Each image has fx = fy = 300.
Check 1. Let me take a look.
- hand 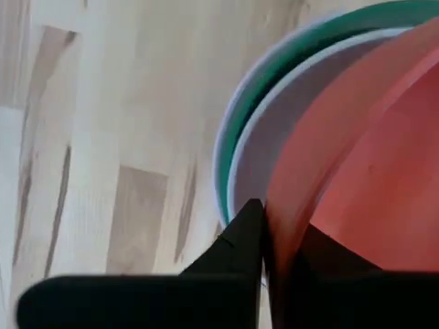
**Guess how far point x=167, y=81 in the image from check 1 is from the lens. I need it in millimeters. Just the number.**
252

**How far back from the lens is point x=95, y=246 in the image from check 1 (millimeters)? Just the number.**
283

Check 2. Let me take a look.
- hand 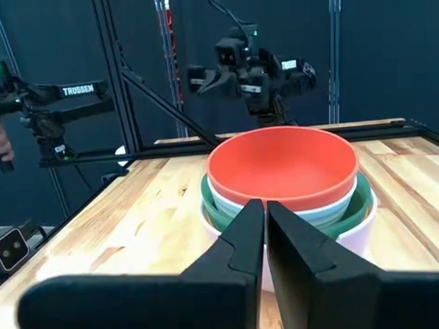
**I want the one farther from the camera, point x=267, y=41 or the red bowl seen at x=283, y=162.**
point x=267, y=41

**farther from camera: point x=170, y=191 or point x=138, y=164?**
point x=138, y=164

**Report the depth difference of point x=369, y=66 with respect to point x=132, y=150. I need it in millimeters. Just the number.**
445

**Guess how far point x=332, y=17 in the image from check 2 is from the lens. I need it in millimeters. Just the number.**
1215

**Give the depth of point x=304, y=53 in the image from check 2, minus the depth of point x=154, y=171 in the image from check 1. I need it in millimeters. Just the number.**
1009

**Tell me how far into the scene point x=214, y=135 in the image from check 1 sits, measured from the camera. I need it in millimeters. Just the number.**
258

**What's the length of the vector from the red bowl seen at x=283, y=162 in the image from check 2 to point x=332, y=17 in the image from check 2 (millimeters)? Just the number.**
1146

